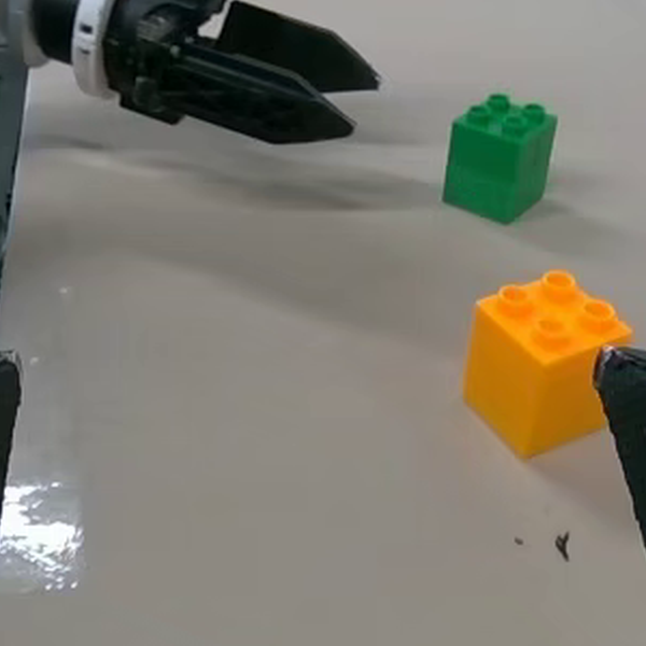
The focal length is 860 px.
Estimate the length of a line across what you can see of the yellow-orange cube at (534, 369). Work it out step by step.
True span ≈ 4.8 cm
Edge pixels: (483, 421), (604, 301)
Span in pixels = √((604 − 483)² + (421 − 301)²) = 170 px
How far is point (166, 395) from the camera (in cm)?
26.7
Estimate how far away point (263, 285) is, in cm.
31.3
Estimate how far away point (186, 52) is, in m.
0.326
